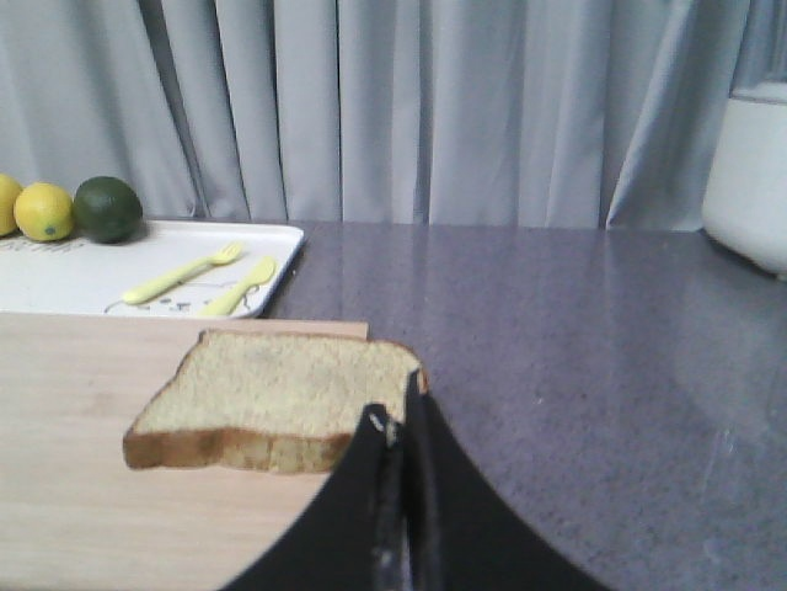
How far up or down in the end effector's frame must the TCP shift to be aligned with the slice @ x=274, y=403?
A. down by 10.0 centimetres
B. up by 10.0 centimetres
A. down by 10.0 centimetres
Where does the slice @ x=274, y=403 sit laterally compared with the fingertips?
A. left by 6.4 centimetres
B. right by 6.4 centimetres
A. left by 6.4 centimetres
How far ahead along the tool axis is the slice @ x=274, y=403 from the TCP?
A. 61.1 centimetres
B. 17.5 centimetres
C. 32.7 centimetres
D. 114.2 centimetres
B. 17.5 centimetres
